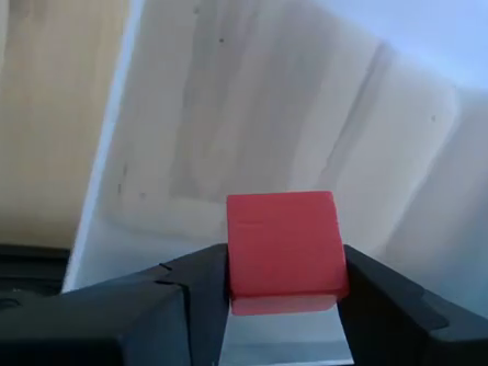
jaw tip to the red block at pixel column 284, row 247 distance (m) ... 0.018
